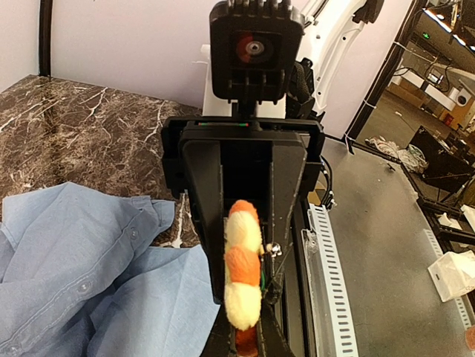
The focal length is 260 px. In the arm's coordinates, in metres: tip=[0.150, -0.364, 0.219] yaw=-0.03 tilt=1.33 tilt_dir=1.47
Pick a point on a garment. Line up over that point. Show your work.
Garment: pixel (86, 289)
Going straight down, the gripper lands at: (239, 312)
Error right in the image ≈ -0.101 m
Error up in the image ≈ 0.040 m
Image right, in the arm's axes = (cos(yaw), sin(yaw)) = (cos(-0.03), sin(-0.03)) = (1.000, -0.030)
Image up, in the arm's axes = (-sin(yaw), cos(yaw)) = (0.030, 1.000)
Move = error right × image right + error up × image up = -0.101 × (1.000, -0.030) + 0.040 × (0.030, 1.000) = (-0.100, 0.043) m
Target = tip + move = (0.150, -0.364) + (-0.100, 0.043) = (0.050, -0.321) m
Length of the move = √((-0.100)² + 0.043²) = 0.109 m
Lined up before the move (within 0.02 m)? 0.109 ≥ 0.02, so no
